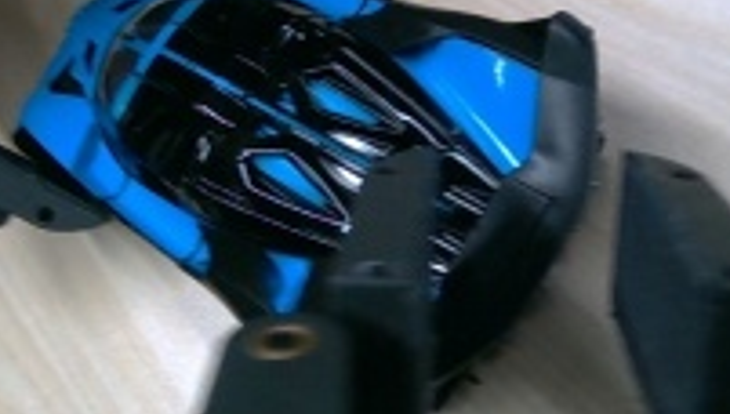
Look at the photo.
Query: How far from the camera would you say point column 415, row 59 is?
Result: about 4.7 inches
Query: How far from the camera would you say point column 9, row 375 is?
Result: about 7.4 inches
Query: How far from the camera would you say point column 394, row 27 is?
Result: about 5.4 inches
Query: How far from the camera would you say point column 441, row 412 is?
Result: about 5.4 inches
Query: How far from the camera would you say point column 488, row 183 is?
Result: about 4.0 inches
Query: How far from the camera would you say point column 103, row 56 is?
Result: about 6.9 inches
